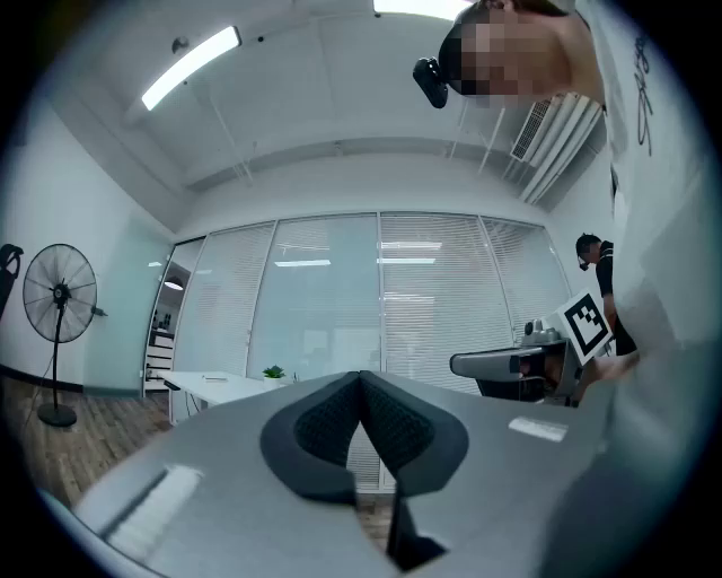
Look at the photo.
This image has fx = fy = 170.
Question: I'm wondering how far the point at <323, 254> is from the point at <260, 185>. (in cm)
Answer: 161.0 cm

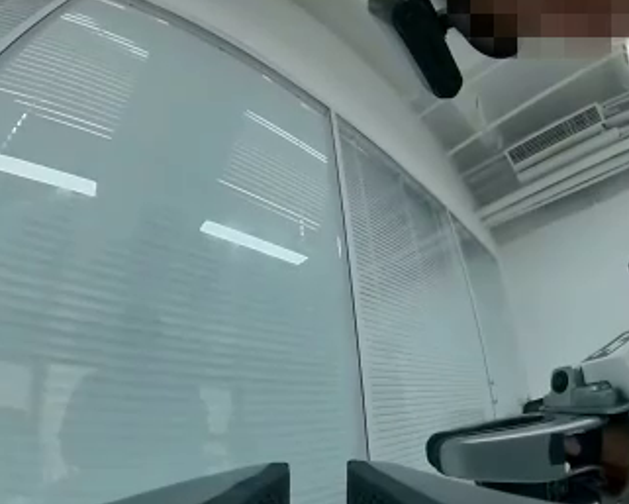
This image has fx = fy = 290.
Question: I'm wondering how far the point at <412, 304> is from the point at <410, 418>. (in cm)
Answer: 43.5 cm

